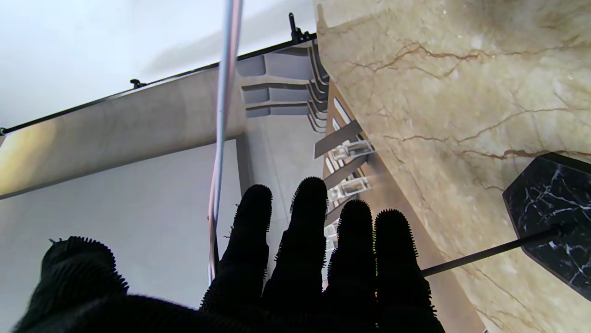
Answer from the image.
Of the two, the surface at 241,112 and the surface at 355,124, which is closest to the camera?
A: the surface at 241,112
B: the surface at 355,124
B
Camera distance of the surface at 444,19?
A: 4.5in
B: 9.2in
B
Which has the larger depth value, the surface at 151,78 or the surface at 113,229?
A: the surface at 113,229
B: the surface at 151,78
B
